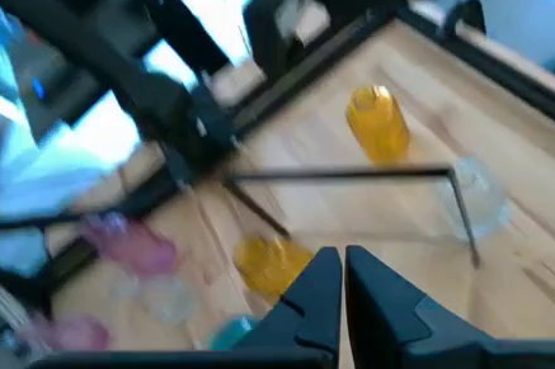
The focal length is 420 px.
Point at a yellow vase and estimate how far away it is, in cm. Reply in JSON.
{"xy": [376, 122], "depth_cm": 46.8}
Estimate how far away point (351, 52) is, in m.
0.646
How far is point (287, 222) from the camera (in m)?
0.547
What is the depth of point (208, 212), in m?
0.621
